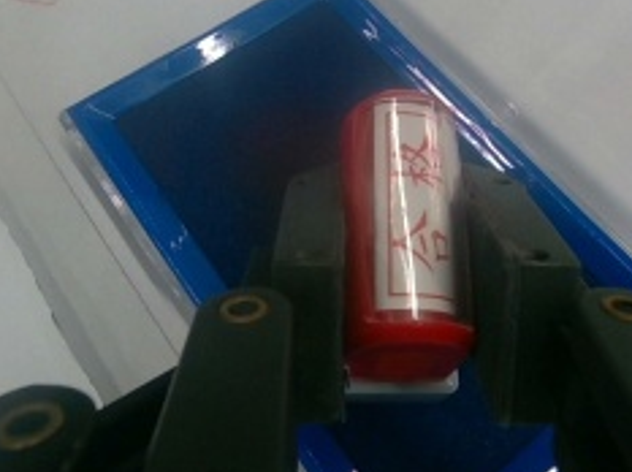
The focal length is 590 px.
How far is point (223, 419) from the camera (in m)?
0.053
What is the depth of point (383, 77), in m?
0.153
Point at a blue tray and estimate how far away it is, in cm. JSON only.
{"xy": [212, 123], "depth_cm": 14.6}
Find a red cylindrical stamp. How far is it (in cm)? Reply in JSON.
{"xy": [408, 332], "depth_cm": 8.1}
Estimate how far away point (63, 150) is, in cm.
16.0
